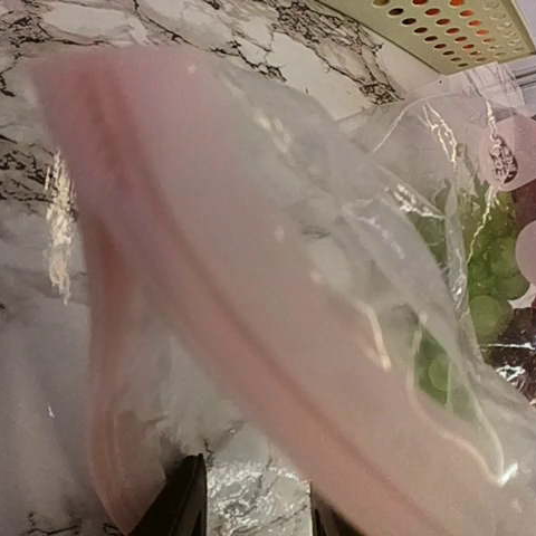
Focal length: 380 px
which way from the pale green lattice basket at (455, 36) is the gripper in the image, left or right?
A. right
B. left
B.
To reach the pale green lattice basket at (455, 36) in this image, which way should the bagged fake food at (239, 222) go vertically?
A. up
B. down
A.
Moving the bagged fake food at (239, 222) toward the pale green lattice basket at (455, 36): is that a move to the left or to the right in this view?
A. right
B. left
A.
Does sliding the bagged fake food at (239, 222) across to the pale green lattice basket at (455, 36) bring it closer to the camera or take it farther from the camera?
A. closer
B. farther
B.
